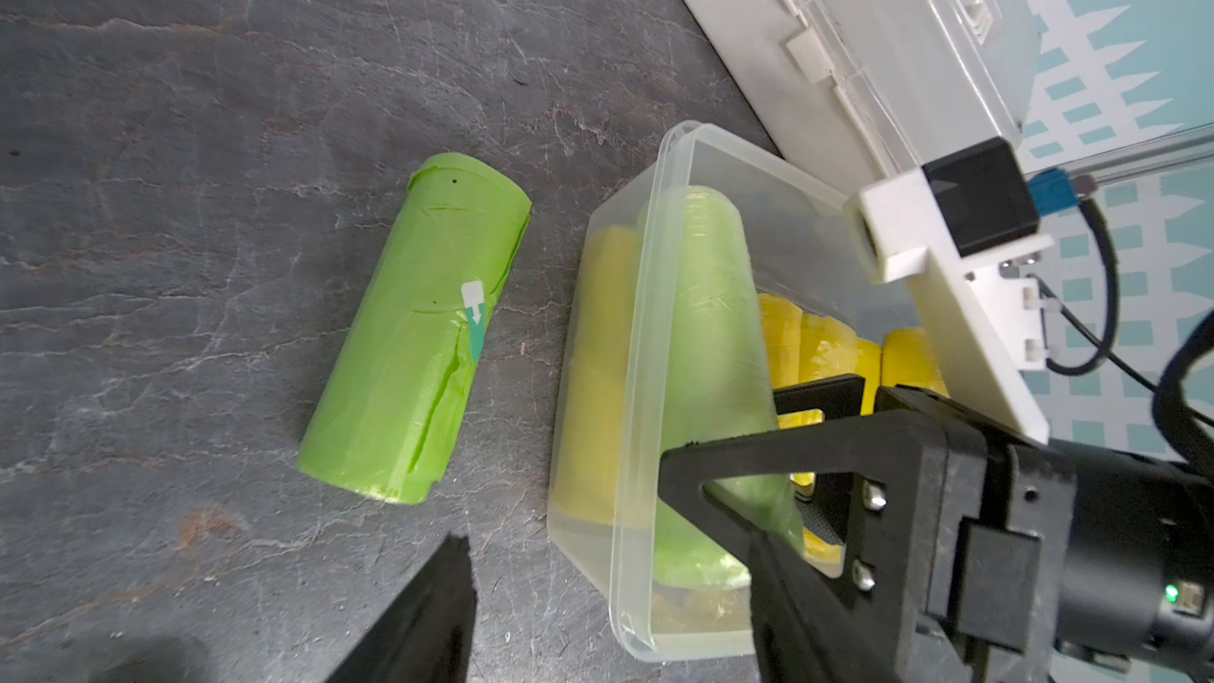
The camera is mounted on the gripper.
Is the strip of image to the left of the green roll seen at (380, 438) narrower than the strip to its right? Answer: Yes.
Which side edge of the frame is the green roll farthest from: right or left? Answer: Right.
